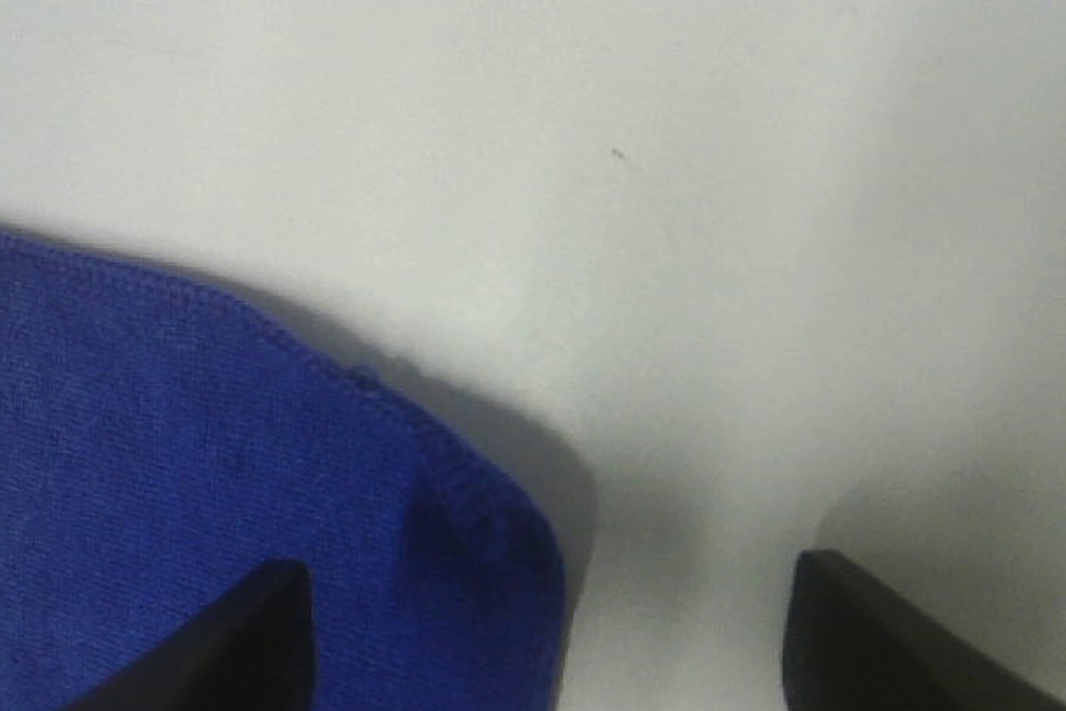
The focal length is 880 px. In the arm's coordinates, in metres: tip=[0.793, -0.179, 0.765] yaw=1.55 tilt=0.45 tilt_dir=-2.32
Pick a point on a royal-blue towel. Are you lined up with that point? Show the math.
Royal-blue towel: pixel (171, 447)
Going straight down, the gripper lands at: (559, 608)
Error right in the picture ≈ -0.065 m
Error up in the picture ≈ 0.021 m
Picture right, in the arm's axes = (cos(yaw), sin(yaw)) = (cos(1.55), sin(1.55)) = (0.021, 1.000)
Picture up, in the arm's axes = (-sin(yaw), cos(yaw)) = (-1.000, 0.021)
Move = error right × picture right + error up × picture up = -0.065 × (0.021, 1.000) + 0.021 × (-1.000, 0.021) = (-0.022, -0.065) m
New position = tip + move = (0.793, -0.179) + (-0.022, -0.065) = (0.771, -0.244) m
Length of the move = √((-0.022)² + (-0.065)²) = 0.069 m
Lined up (within 0.02 m)? 0.069 ≥ 0.02, so no
